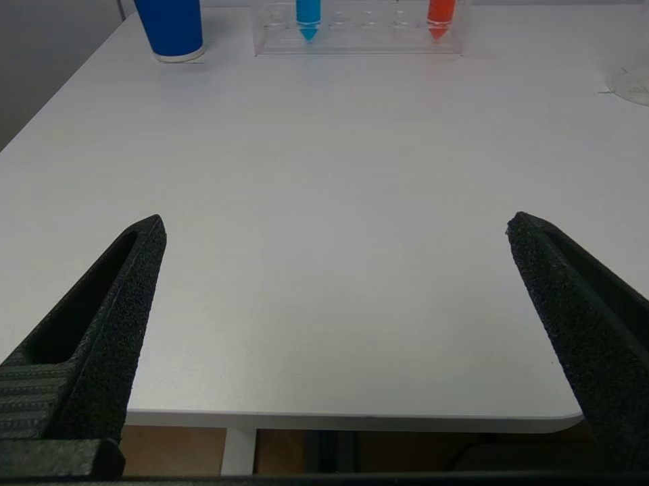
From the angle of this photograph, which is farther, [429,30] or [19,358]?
[429,30]

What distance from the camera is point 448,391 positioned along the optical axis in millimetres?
215

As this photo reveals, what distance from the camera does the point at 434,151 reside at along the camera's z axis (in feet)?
1.178

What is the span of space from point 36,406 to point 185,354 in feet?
0.551

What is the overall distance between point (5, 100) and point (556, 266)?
1.001m

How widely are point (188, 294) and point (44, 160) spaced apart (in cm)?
20.6

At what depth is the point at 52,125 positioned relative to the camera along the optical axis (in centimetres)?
39.0

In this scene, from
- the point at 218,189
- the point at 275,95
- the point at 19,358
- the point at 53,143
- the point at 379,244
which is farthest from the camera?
the point at 275,95

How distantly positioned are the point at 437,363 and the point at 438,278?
2.26 inches

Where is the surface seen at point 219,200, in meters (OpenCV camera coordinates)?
(-0.077, -0.031, 0.316)

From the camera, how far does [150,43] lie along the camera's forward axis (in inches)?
19.25

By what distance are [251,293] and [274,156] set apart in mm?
142

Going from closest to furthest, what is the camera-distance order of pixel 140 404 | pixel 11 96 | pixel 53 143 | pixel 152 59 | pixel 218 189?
pixel 140 404 < pixel 218 189 < pixel 53 143 < pixel 152 59 < pixel 11 96

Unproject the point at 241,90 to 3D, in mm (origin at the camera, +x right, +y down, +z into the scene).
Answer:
(-84, -155, 438)

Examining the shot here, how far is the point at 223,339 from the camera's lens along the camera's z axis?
0.768ft

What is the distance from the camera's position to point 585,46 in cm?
51.0

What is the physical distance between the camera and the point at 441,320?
0.799 feet

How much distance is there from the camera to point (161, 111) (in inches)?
16.03

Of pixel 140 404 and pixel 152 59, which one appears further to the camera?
pixel 152 59

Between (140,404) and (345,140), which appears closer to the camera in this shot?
(140,404)

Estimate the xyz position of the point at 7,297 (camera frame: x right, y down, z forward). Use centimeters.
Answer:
(-19.1, 3.3, 25.3)

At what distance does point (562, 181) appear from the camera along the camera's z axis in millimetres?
331

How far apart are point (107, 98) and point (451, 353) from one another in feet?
1.317
